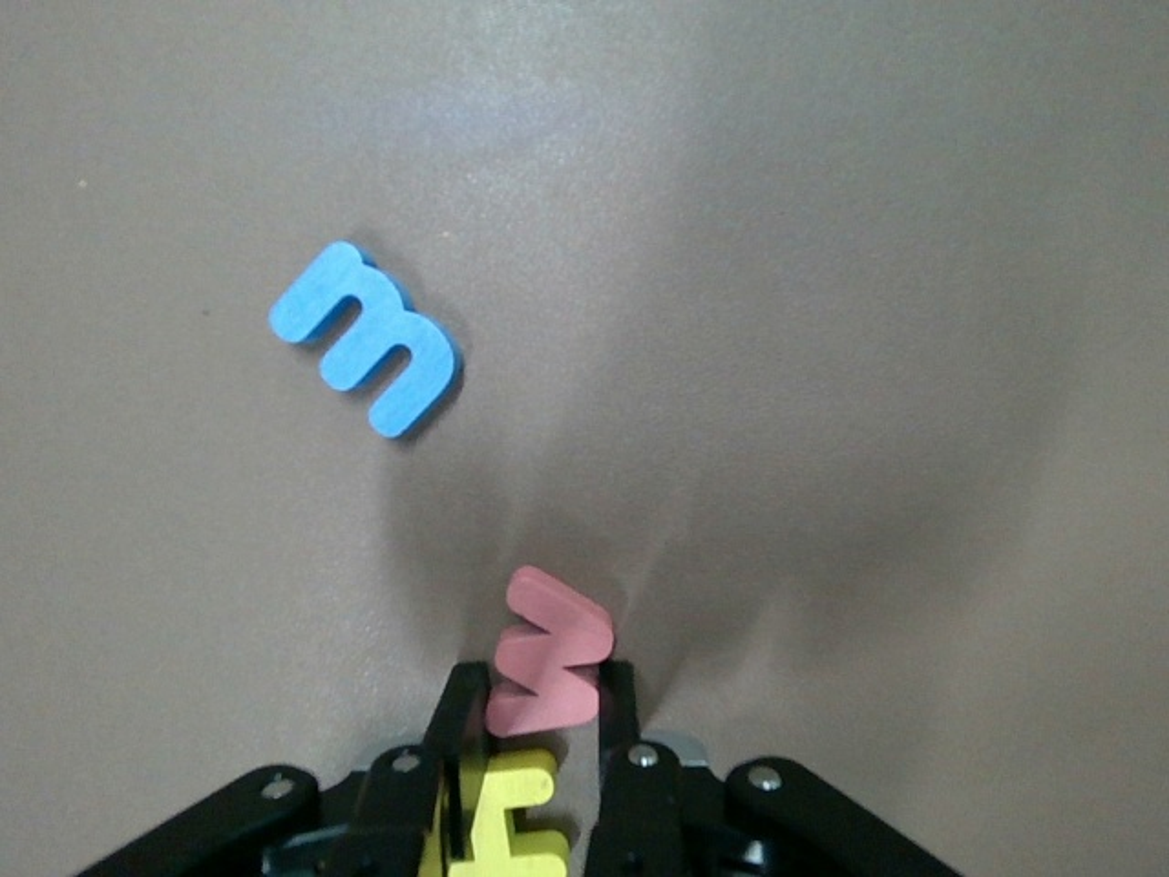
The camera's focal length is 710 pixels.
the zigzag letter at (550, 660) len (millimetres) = 33
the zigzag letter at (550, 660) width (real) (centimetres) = 2.2
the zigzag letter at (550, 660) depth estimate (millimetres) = 148
